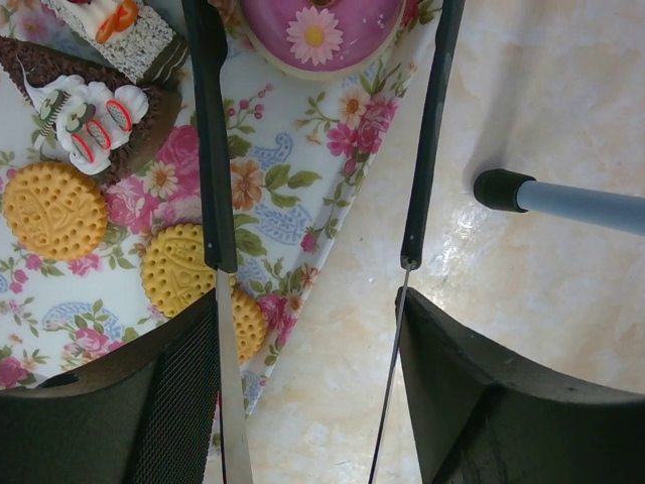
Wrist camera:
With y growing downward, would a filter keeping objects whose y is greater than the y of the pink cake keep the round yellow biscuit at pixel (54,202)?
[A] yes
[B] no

A

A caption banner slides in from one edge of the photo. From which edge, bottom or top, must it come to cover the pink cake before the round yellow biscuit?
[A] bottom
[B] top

B

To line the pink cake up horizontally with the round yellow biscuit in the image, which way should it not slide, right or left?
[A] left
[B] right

B

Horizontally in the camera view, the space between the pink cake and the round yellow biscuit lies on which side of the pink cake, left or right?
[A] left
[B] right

A

